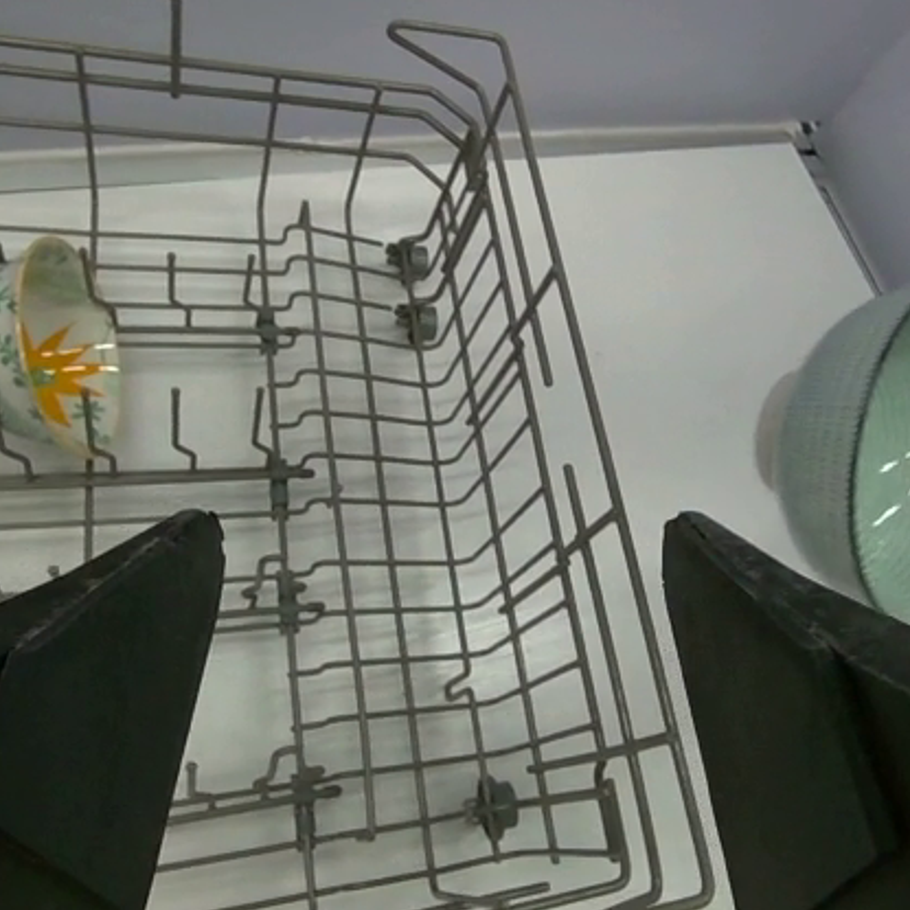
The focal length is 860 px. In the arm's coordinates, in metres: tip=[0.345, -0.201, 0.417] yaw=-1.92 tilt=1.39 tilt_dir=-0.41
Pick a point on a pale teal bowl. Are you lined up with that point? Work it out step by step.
Pale teal bowl: at (893, 518)
Spot straight below the gripper: (254, 764)
Error right in the picture: about 0.188 m
Error up in the picture: about 0.056 m
Picture right, in the arm's axes = (cos(yaw), sin(yaw)) = (cos(-1.92), sin(-1.92)) = (-0.342, -0.940)
Picture up, in the arm's axes = (-sin(yaw), cos(yaw)) = (0.940, -0.342)
Move = error right * picture right + error up * picture up = 0.188 * (-0.342, -0.940) + 0.056 * (0.940, -0.342) = (-0.012, -0.196) m
Goal = tip + move = (0.345, -0.201) + (-0.012, -0.196) = (0.333, -0.397) m
Length of the move = sqrt((-0.012)^2 + (-0.196)^2) = 0.196 m
Lined up (within 0.02 m)? 0.196 >= 0.02, so no
